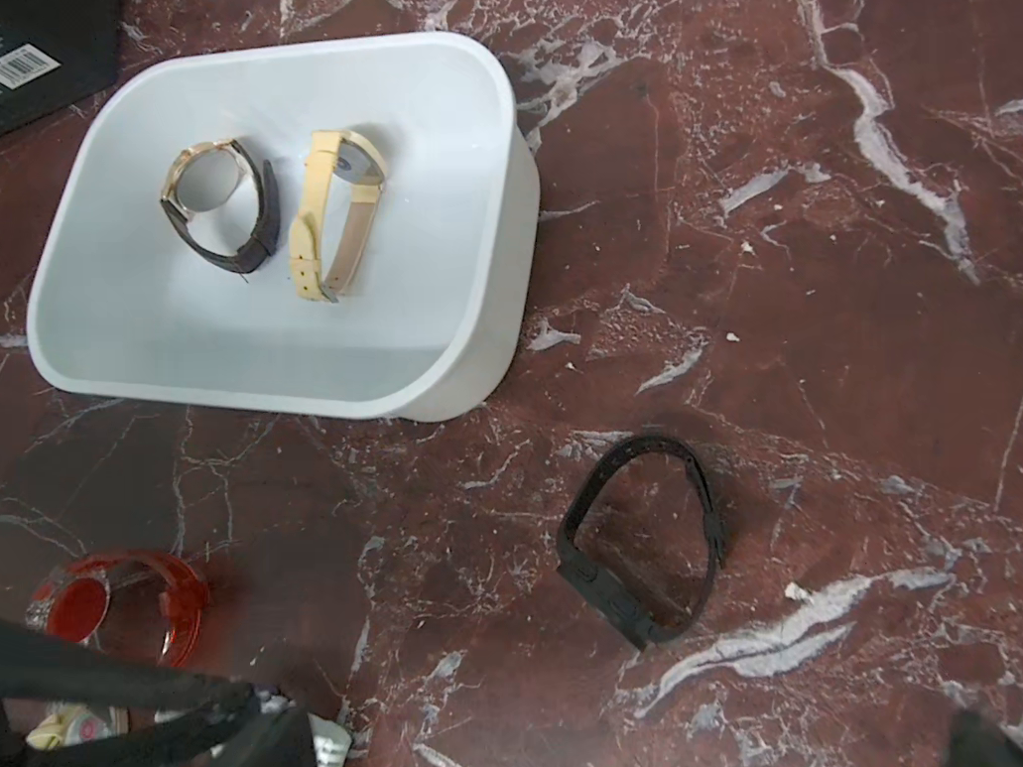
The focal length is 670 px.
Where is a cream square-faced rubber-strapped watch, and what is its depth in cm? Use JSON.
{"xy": [343, 156], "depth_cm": 33.7}
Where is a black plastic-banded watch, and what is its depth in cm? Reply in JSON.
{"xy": [594, 581], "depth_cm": 26.1}
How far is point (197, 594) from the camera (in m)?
0.327
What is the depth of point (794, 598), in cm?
26.0
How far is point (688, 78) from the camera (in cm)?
33.4
